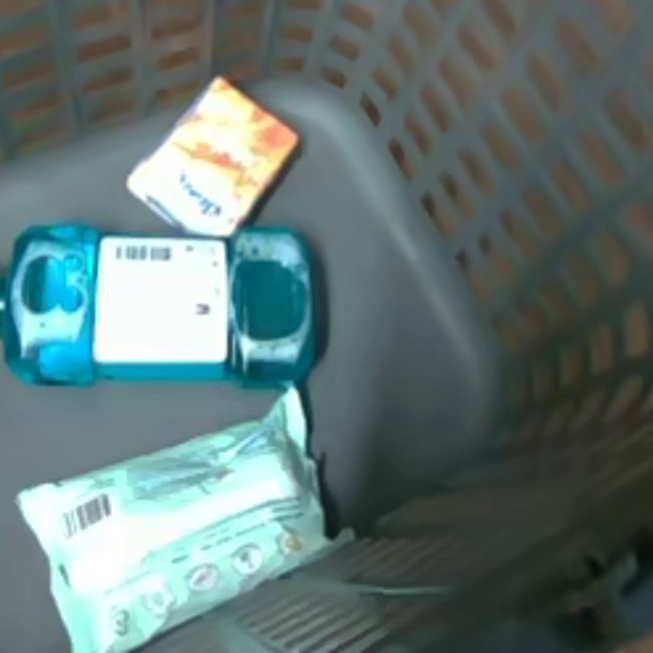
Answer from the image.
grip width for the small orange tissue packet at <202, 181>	0.053 m.
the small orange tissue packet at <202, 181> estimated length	0.076 m.
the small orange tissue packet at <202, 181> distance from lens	0.415 m.
